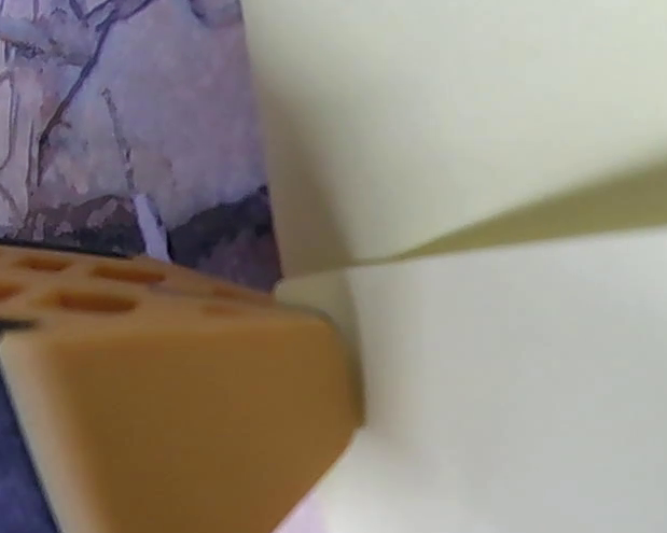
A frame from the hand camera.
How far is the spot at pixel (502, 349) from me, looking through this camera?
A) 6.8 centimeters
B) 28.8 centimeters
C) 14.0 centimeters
A)
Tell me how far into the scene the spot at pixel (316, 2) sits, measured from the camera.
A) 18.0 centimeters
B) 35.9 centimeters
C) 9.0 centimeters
C)
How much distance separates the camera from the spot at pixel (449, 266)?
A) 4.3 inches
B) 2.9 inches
B)
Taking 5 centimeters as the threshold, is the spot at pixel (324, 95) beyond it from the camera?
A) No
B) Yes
B)
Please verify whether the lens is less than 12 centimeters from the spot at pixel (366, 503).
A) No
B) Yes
B)
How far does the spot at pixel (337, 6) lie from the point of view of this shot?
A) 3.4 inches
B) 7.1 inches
A)
